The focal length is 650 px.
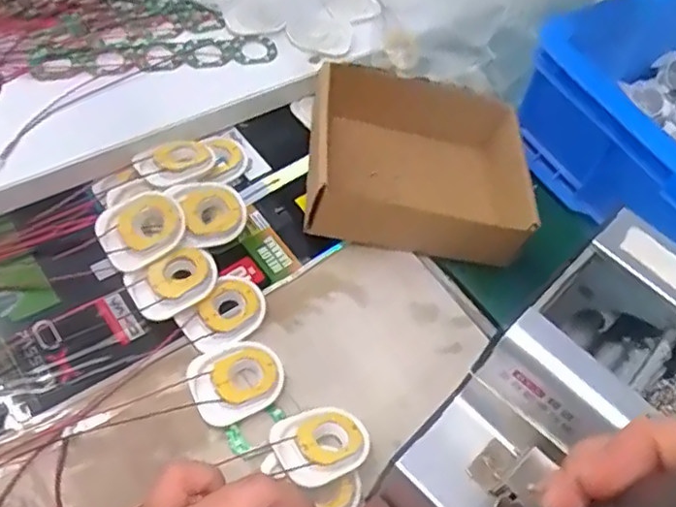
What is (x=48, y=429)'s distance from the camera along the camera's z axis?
38.0cm

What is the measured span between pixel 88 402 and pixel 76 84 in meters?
0.249

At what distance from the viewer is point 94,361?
0.414 metres

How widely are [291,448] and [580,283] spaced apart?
193 millimetres

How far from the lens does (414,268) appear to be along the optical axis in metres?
0.474

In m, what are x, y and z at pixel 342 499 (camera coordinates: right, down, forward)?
(0.003, 0.144, 0.378)

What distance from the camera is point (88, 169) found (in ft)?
1.545

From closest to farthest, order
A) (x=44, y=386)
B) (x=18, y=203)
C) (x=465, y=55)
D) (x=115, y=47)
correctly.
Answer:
(x=44, y=386) < (x=18, y=203) < (x=115, y=47) < (x=465, y=55)

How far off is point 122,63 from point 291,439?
1.065ft

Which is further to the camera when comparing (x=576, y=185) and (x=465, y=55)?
(x=465, y=55)

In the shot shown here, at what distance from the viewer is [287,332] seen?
1.451ft

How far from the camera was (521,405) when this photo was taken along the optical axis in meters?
0.311

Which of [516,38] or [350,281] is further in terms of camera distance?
[516,38]

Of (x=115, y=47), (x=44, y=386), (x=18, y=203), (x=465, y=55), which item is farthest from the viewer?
(x=465, y=55)

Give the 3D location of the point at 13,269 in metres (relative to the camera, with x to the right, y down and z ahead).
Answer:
(-0.216, 0.011, 0.436)

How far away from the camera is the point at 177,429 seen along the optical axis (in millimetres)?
394

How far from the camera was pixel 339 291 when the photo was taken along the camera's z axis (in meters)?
0.462

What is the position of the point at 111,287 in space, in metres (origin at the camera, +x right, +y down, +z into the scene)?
(-0.152, 0.023, 0.436)

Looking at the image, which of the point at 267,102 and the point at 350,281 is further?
the point at 267,102

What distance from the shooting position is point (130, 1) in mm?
557

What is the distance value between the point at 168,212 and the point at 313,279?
4.39 inches

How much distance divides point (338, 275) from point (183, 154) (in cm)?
14.9

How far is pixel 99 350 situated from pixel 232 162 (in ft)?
0.566
